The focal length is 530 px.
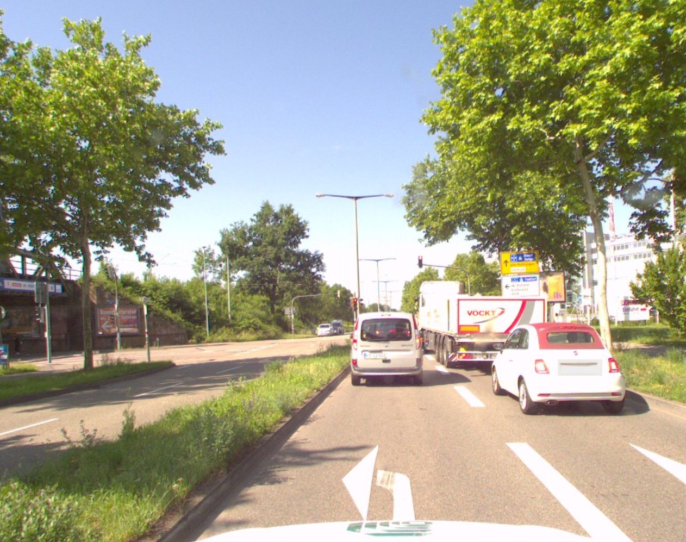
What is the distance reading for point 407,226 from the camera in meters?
29.6

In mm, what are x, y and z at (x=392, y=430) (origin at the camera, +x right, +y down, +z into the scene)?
(706, 2194, 7099)

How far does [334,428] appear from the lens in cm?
742

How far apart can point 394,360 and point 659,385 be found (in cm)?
551

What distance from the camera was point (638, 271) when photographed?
27116mm

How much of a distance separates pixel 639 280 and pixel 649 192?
10.6 metres

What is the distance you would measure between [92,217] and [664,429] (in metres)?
20.0

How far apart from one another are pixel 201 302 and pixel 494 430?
197 ft

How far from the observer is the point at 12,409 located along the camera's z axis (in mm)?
12659

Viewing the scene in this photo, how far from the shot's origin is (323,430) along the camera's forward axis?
7418 mm

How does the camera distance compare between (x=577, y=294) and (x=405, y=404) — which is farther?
(x=577, y=294)

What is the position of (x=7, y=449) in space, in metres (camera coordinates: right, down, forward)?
(-4.66, 2.49, 7.56)

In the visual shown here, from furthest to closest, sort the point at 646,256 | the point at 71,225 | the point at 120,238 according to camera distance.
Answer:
the point at 646,256, the point at 120,238, the point at 71,225

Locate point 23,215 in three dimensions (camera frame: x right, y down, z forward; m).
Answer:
(-11.25, -1.85, 19.93)

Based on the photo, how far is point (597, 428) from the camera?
6.84 m

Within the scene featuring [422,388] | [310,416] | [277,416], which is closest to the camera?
[277,416]

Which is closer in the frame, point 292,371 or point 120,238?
point 292,371

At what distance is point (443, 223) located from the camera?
2848 cm

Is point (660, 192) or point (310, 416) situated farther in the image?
point (660, 192)

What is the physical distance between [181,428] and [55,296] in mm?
48801

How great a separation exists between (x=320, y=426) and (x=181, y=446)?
286cm

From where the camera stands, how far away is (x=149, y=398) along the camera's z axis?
1286 centimetres

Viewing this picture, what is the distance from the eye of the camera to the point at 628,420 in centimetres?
741
